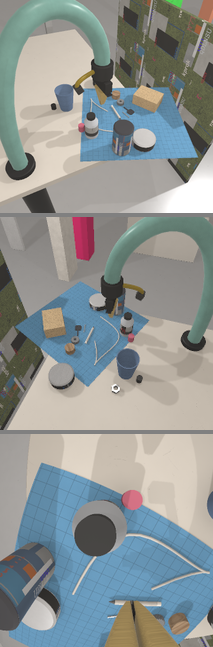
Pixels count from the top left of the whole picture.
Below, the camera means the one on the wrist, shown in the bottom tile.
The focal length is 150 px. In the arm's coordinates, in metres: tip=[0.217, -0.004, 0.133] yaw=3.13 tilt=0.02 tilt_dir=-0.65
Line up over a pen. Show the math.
Pen: pixel (143, 602)
Spot straight below the gripper: (124, 558)
Gap right in the image ≈ 0.033 m
Gap up in the image ≈ -0.079 m
Image right, in the arm's axes = (cos(yaw), sin(yaw)) = (cos(3.13), sin(3.13)) = (-1.000, 0.012)
Image up, in the arm's axes = (-sin(yaw), cos(yaw)) = (-0.012, -1.000)
Move = gap right * image right + gap up * image up = 0.033 * (-1.000, 0.012) + (-0.079) * (-0.012, -1.000) = (-0.032, 0.079) m
Target = tip + move = (0.217, -0.004) + (-0.032, 0.079) = (0.185, 0.075) m
Length of the move = sqrt((-0.032)^2 + 0.079^2) = 0.085 m
Lined up before the move (within 0.02 m)? 0.085 >= 0.02, so no
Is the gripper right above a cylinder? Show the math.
Cylinder: pixel (131, 499)
Spot straight below the gripper: (124, 558)
Gap right in the image ≈ 0.006 m
Gap up in the image ≈ 0.082 m
Image right, in the arm's axes = (cos(yaw), sin(yaw)) = (cos(3.13), sin(3.13)) = (-1.000, 0.012)
Image up, in the arm's axes = (-sin(yaw), cos(yaw)) = (-0.012, -1.000)
Move = gap right * image right + gap up * image up = 0.006 * (-1.000, 0.012) + 0.082 * (-0.012, -1.000) = (-0.007, -0.082) m
Target = tip + move = (0.217, -0.004) + (-0.007, -0.082) = (0.210, -0.086) m
Length of the move = sqrt((-0.007)^2 + (-0.082)^2) = 0.082 m
Lined up (within 0.02 m)? 0.082 >= 0.02, so no
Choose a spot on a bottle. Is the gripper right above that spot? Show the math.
Bottle: pixel (99, 528)
Spot straight below the gripper: (124, 558)
Gap right in the image ≈ -0.025 m
Gap up in the image ≈ 0.063 m
Image right, in the arm's axes = (cos(yaw), sin(yaw)) = (cos(3.13), sin(3.13)) = (-1.000, 0.012)
Image up, in the arm's axes = (-sin(yaw), cos(yaw)) = (-0.012, -1.000)
Move = gap right * image right + gap up * image up = -0.025 * (-1.000, 0.012) + 0.063 * (-0.012, -1.000) = (0.024, -0.063) m
Target = tip + move = (0.217, -0.004) + (0.024, -0.063) = (0.241, -0.067) m
Length of the move = sqrt(0.024^2 + (-0.063)^2) = 0.067 m
Lined up (within 0.02 m)? 0.067 >= 0.02, so no
